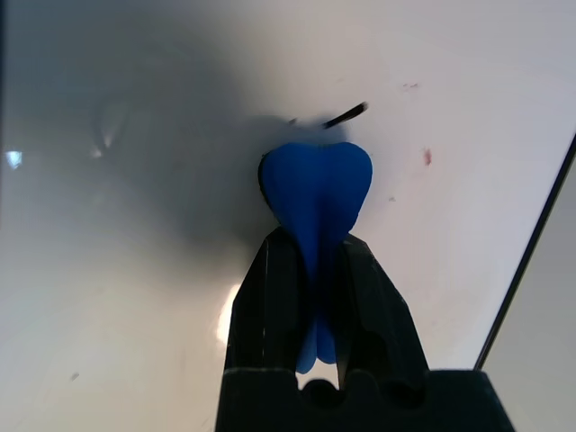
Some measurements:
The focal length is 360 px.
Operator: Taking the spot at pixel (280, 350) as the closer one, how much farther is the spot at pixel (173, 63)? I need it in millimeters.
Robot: 34 mm.
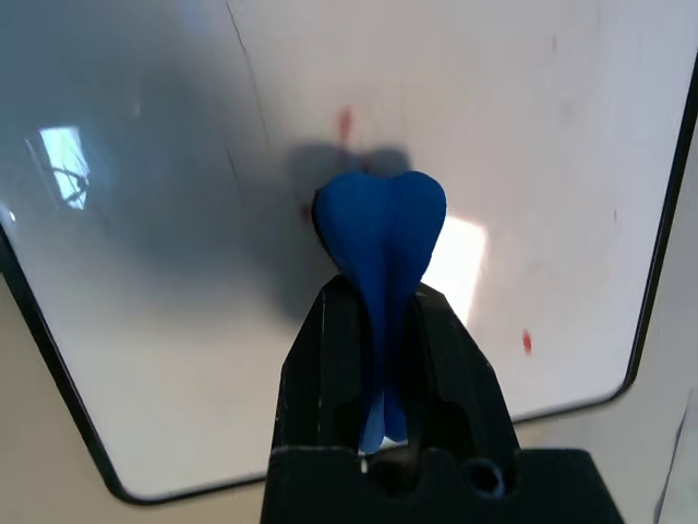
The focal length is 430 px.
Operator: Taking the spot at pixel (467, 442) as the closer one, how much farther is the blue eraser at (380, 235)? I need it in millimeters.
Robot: 34 mm.
